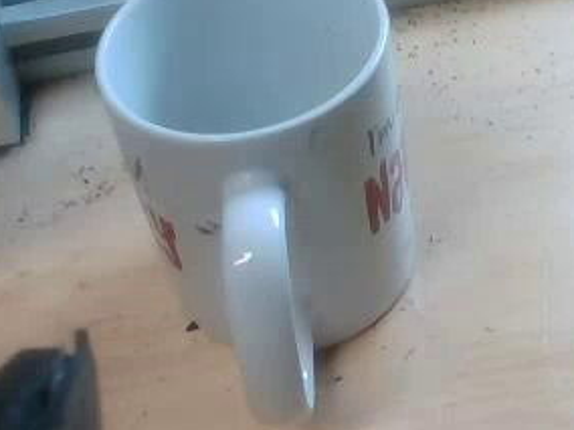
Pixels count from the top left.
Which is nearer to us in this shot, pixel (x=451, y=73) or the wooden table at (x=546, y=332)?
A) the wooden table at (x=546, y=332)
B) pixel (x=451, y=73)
A
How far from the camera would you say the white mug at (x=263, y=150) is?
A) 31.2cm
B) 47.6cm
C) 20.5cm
A
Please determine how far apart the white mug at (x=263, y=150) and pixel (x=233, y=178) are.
1.1cm.
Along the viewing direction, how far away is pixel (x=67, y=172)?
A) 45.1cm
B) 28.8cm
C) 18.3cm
A
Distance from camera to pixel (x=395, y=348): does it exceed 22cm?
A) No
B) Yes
B
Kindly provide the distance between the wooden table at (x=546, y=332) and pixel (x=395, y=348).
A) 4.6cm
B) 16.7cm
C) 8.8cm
A
